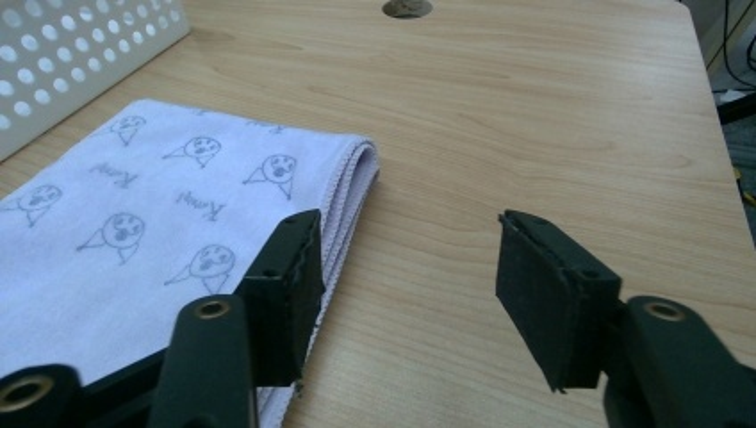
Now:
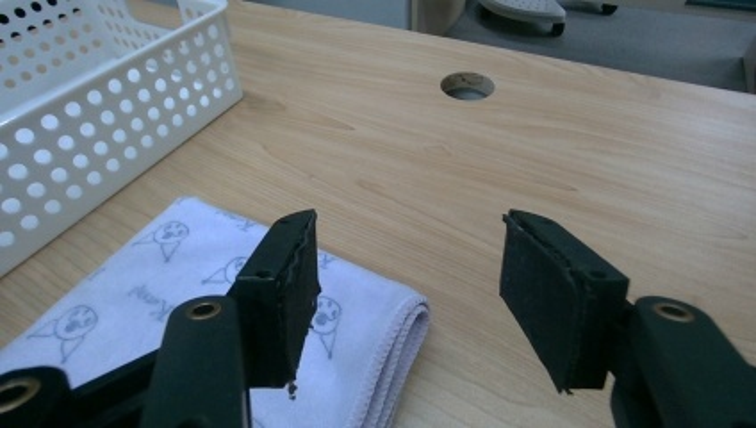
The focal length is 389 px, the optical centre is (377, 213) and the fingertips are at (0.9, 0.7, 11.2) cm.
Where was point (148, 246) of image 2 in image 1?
[107, 136]
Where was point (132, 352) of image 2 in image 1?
[100, 213]
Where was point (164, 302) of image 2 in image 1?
[127, 174]
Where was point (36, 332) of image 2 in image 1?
[1, 207]
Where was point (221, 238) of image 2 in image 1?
[178, 122]
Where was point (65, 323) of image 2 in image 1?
[28, 200]
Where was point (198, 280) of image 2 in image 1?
[159, 157]
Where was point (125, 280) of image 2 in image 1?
[87, 161]
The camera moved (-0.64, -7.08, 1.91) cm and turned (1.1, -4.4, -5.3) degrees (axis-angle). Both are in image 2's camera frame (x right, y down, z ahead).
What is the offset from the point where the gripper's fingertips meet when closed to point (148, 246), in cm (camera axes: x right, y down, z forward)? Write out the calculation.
Same point in image 1: (107, 136)
Lens distortion: small
With the camera's turn undone = (107, 136) rotated by (-1.1, 4.4, 5.3) degrees = (157, 125)
Shift in y = 125 − 246 = -121 px
Pixels from centre = 125 − 213 = -88 px
Depth = (focal length × move down − pixels from centre × move ahead) / shift = (389 × (-7.08) − (-88) × 1.91) / (-121) = (-2754.12 − (-168.08)) / (-121) = -2586.04 / (-121) = 21.4 cm
Right of the camera = (x − centre x) × depth / focal length = (148 − 377) × 21.4 / 389 = -12.6 cm
Down from the camera = (y − centre y) × depth / focal length = (246 − 213) × 21.4 / 389 = 1.8 cm
Offset = (right, down, depth) − fingertips = (-12.6, 1.8, 21.4) − (0.9, 0.7, 11.2) = (-13.5, 1.1, 10.2) cm
Would the fingertips close on that exact spot? no
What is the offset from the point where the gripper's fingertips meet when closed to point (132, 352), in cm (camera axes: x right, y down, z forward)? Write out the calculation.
Same point in image 1: (100, 213)
Lens distortion: small
With the camera's turn undone = (100, 213) rotated by (-1.1, 4.4, 5.3) degrees = (144, 197)
Shift in y = 197 − 352 = -155 px
Pixels from centre = 197 − 213 = -16 px
Depth = (focal length × move down − pixels from centre × move ahead) / shift = (389 × (-7.08) − (-16) × 1.91) / (-155) = (-2754.12 − (-30.56)) / (-155) = -2723.56 / (-155) = 17.6 cm
Right of the camera = (x − centre x) × depth / focal length = (132 − 377) × 17.6 / 389 = -11.1 cm
Down from the camera = (y − centre y) × depth / focal length = (352 − 213) × 17.6 / 389 = 6.3 cm
Offset = (right, down, depth) − fingertips = (-11.1, 6.3, 17.6) − (0.9, 0.7, 11.2) = (-12.0, 5.6, 6.4) cm
Would the fingertips close on that exact spot? no
